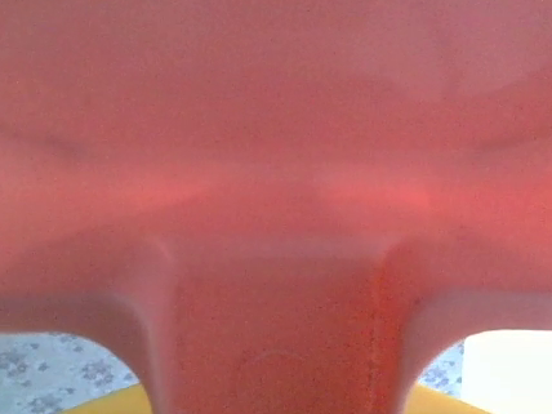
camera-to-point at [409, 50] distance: 0.071 m
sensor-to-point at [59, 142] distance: 0.073 m
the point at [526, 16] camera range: 0.070 m
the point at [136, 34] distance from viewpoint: 0.070 m
